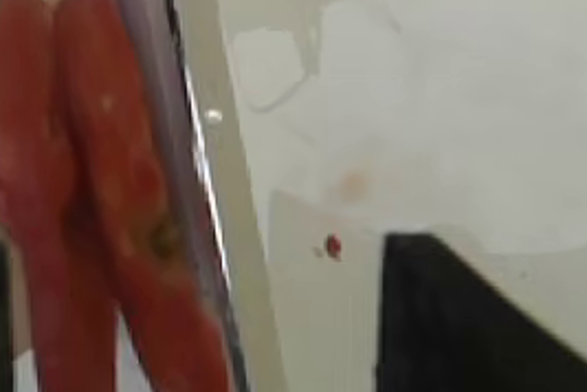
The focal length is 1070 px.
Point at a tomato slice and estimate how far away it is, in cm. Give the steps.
Pixel: (179, 346)
Opposite edges: (99, 221), (168, 199)
Size in pixels = √((168 - 99)² + (221 - 199)²) = 72 px
True size ≈ 1.4 cm
Depth = focal length · true size / size in pixels = 1070 · 1.4 / 72 = 20.8 cm
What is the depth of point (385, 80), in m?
0.251
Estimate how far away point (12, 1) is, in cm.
21.6
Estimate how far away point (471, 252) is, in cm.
26.0
